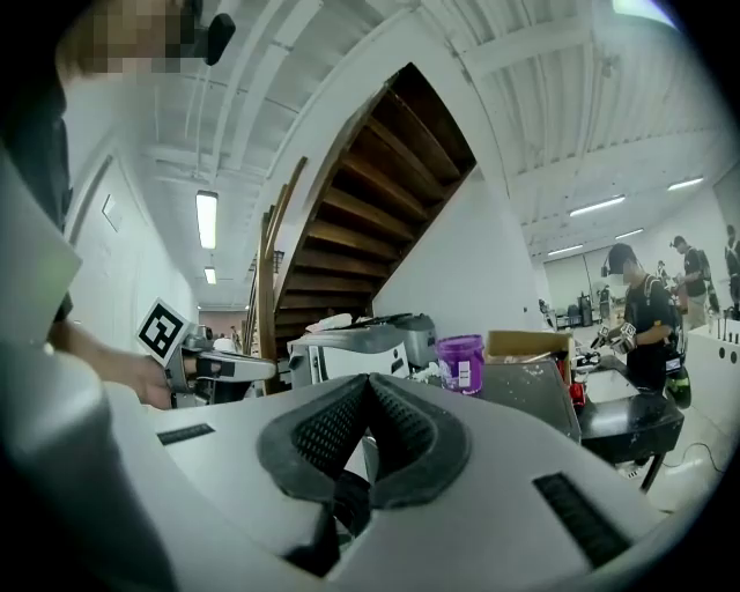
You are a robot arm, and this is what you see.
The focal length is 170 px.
**I want to know how far the spot at (372, 135) is from the spot at (424, 283). I need it in cm.**
About 143 cm

**Could you estimate how far the spot at (297, 272) is from the camera, in cm?**
About 154 cm

**What's the distance to the spot at (424, 283) from the camera position, in cm?**
About 184 cm

**Report the depth value at the spot at (323, 367). I need it in cm.**
About 83 cm

**Relative to the camera, is the spot at (319, 178) nearer than the spot at (490, 182)? Answer yes or no.**
Yes

**Is the spot at (372, 135) nearer to the camera than the spot at (253, 224), or the other way round?**
The spot at (372, 135)

